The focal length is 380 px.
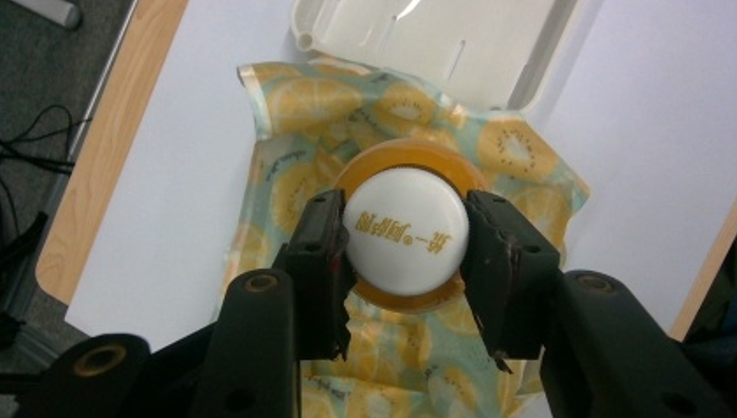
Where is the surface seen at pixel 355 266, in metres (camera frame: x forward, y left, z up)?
(0.098, 0.003, -0.015)

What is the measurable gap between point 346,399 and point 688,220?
285 mm

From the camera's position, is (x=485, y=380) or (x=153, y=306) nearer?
(x=485, y=380)

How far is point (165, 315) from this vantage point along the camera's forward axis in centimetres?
36.6

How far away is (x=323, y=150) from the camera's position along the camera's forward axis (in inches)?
12.48

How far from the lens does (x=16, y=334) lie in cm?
115.5

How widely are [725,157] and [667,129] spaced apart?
0.044 m

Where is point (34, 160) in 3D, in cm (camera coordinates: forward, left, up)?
(113.0, 99.6, 14.4)

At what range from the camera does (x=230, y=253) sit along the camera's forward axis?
0.239 m

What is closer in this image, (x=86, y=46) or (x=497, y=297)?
(x=497, y=297)

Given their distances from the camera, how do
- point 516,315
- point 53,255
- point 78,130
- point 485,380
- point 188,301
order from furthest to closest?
1. point 78,130
2. point 53,255
3. point 188,301
4. point 485,380
5. point 516,315

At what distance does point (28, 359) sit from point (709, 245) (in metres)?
1.604

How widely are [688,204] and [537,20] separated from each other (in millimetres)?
184

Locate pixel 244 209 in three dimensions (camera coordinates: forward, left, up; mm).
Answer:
(226, 73, -1)

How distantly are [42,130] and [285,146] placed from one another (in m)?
1.311

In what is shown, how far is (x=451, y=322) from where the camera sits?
0.269 meters

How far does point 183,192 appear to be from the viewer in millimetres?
364

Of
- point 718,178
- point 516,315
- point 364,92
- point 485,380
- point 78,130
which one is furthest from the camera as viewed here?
point 78,130

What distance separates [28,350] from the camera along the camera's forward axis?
45.17 inches

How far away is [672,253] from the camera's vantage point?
28.6 centimetres

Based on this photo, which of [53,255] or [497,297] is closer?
[497,297]

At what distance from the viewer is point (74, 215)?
1.359 ft

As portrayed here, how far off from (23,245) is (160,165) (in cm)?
111.1
